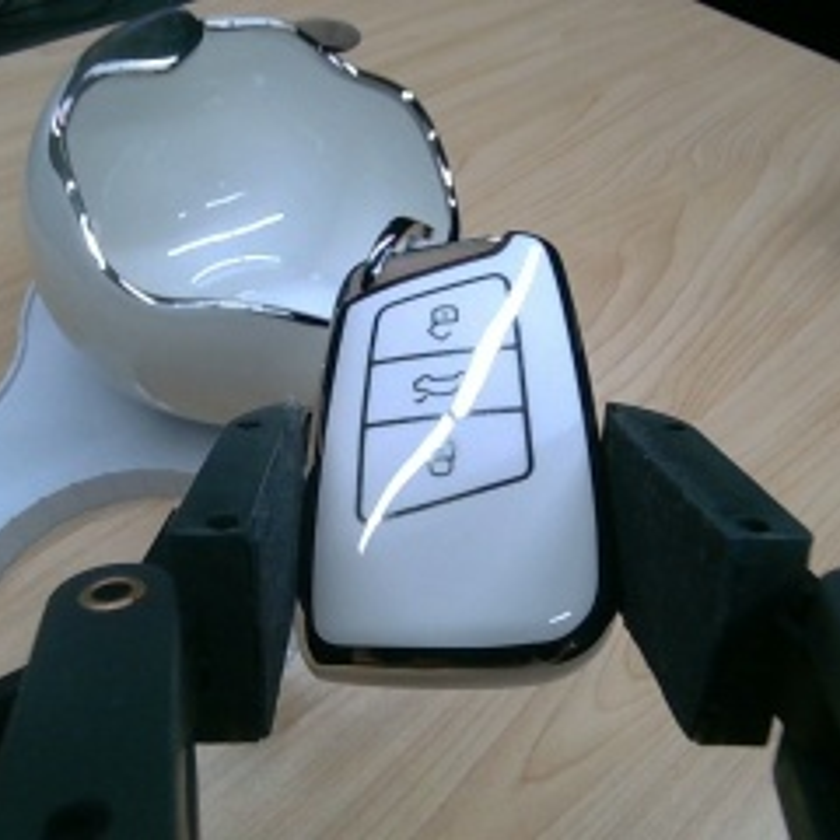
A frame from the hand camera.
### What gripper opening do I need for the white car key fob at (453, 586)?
Roughly 4.1 cm.

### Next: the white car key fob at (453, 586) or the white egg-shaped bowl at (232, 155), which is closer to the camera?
The white car key fob.

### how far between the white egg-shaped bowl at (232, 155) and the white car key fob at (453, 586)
Roughly 22.0 cm.

